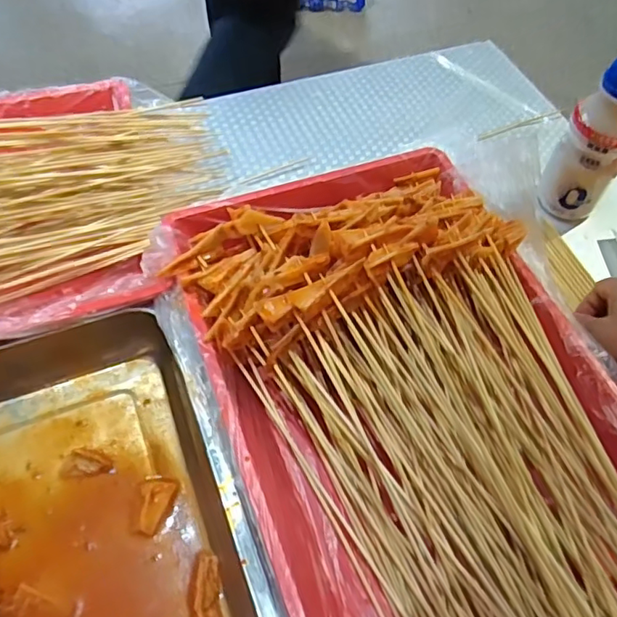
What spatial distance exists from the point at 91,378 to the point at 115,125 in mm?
248

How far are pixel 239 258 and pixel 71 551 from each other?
221 mm

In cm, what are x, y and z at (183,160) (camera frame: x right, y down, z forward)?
(-11.5, -13.8, 52.8)

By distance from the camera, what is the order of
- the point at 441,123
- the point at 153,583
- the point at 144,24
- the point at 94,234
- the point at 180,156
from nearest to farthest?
the point at 153,583 → the point at 94,234 → the point at 180,156 → the point at 441,123 → the point at 144,24

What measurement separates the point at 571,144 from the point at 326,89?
293mm

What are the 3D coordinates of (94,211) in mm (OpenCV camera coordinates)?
(-181, -84, 493)

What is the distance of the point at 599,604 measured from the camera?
12.83 inches

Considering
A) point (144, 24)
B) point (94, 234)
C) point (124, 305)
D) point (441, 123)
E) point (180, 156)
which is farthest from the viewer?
point (144, 24)

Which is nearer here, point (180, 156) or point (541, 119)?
point (180, 156)

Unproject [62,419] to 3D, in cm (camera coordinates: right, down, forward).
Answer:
(-17.8, 8.0, 42.5)

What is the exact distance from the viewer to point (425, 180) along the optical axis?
49.0cm

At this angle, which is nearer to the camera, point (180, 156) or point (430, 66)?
point (180, 156)

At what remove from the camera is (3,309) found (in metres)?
0.468

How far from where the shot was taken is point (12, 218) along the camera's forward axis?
47.5cm

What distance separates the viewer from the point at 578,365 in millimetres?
382

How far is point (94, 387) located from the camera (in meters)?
0.441

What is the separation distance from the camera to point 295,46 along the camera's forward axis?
5.817 ft

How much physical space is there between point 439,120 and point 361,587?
0.503 m

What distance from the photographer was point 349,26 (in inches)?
74.37

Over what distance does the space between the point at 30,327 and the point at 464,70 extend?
0.589 meters

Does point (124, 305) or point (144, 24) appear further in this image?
point (144, 24)

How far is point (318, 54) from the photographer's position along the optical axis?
1.756 metres

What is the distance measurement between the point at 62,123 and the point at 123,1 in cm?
158.7
